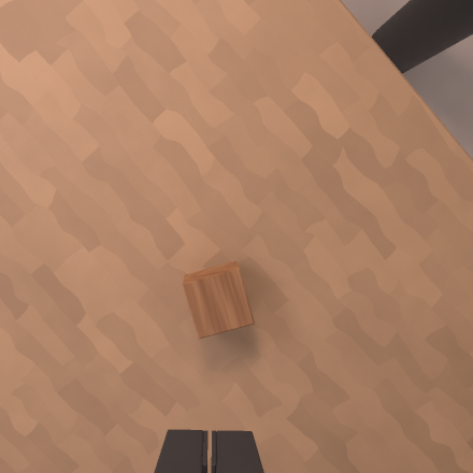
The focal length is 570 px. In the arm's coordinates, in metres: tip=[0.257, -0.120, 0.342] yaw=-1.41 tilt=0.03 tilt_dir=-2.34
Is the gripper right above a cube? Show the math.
Cube: at (217, 300)
Spot straight below the gripper: (205, 265)
Gap right in the image ≈ 0.009 m
Gap up in the image ≈ -0.019 m
Image right, in the arm's axes = (cos(yaw), sin(yaw)) = (cos(-1.41), sin(-1.41)) = (0.160, -0.987)
Image up, in the arm's axes = (-sin(yaw), cos(yaw)) = (0.987, 0.160)
Move = gap right × image right + gap up × image up = 0.009 × (0.160, -0.987) + (-0.019) × (0.987, 0.160) = (-0.017, -0.012) m
Goal = tip + move = (0.257, -0.120) + (-0.017, -0.012) = (0.240, -0.132) m
Length of the move = √((-0.017)² + (-0.012)²) = 0.021 m
Lined up (within 0.02 m)? 0.021 ≥ 0.02, so no
